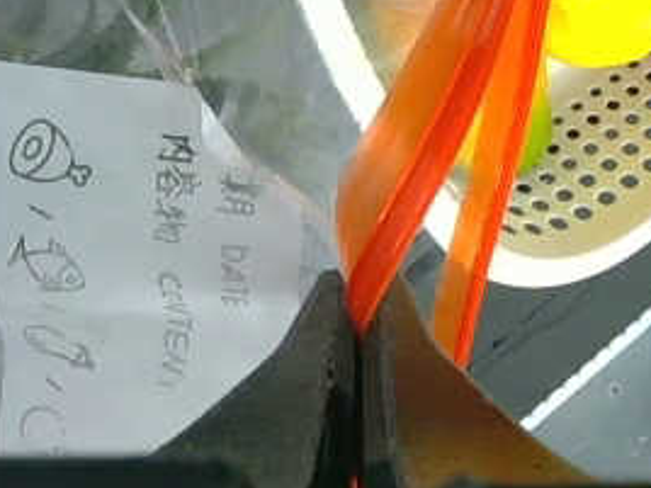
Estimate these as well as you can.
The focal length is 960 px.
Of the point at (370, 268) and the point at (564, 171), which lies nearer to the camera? the point at (370, 268)
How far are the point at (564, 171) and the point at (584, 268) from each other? about 5.0 centimetres
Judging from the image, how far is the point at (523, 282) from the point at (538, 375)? about 16.3 centimetres
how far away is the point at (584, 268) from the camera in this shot about 34.4 centimetres
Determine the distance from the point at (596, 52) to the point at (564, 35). about 1.8 centimetres
